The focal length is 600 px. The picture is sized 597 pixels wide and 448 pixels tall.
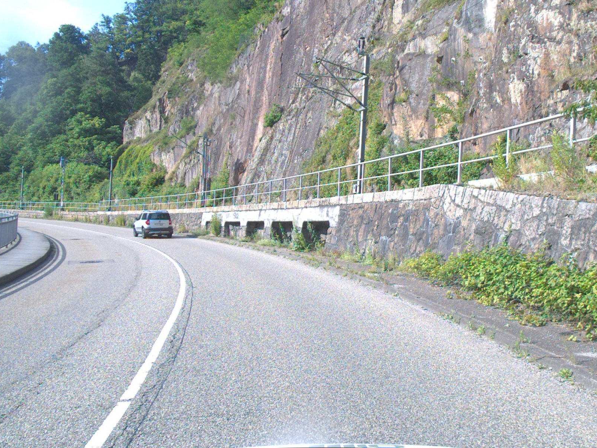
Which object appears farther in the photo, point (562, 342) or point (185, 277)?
point (185, 277)

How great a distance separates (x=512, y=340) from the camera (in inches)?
286

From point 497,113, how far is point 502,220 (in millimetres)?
13404

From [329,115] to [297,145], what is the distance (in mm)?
5435

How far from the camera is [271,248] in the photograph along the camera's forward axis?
2718 centimetres

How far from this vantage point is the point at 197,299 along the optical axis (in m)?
12.1

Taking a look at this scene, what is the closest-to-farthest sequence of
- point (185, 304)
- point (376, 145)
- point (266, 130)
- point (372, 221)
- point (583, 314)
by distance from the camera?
point (583, 314) → point (185, 304) → point (372, 221) → point (376, 145) → point (266, 130)

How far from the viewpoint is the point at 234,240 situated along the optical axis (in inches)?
1342

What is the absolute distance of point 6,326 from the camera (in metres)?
9.70

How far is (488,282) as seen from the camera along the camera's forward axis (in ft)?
34.5

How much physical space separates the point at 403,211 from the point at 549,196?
7104mm

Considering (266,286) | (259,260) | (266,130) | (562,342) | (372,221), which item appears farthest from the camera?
(266,130)

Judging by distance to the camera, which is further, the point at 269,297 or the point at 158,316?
the point at 269,297

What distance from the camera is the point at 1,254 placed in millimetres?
22247

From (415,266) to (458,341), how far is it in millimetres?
6963

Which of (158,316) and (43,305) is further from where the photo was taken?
(43,305)

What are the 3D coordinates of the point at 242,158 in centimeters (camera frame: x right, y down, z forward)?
(-542, -612, 5894)

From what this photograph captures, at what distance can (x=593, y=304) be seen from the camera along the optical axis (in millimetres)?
7195

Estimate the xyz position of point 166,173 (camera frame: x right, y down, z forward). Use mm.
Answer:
(-16910, -6205, 77949)

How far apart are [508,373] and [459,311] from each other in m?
3.33

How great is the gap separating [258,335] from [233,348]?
3.10 ft

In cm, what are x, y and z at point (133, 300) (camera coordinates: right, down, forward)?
(-325, 144, 1208)

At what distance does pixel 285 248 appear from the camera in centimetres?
2703
